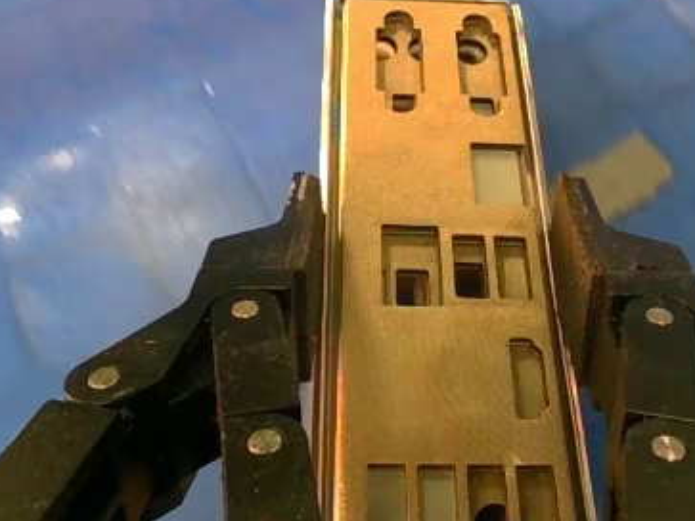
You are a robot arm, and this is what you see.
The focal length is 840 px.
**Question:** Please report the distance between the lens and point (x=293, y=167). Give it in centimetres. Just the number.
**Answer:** 25.8

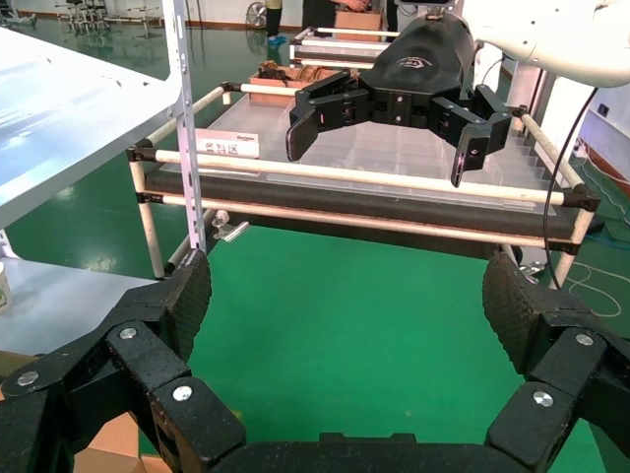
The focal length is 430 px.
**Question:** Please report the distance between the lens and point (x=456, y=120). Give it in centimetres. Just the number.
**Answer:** 28.9

